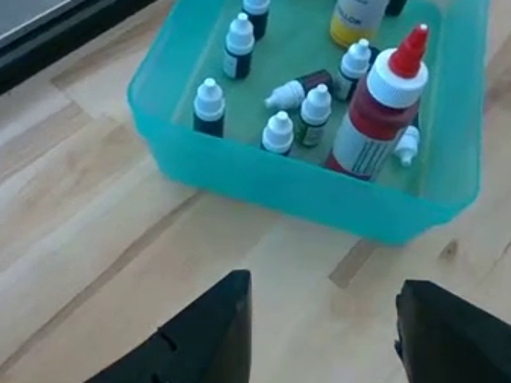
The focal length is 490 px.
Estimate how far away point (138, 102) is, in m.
0.257
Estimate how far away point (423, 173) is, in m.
0.328
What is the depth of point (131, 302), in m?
0.264
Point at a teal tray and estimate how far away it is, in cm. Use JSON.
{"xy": [384, 209], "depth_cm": 25.9}
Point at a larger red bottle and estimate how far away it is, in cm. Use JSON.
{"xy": [384, 105], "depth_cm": 24.5}
